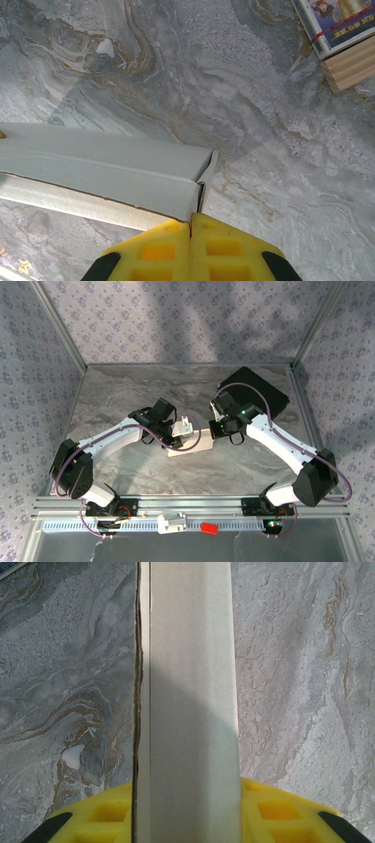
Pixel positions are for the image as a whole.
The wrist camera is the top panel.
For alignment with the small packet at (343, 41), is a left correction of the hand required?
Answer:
Nope
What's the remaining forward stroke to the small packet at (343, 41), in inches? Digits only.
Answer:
5.3
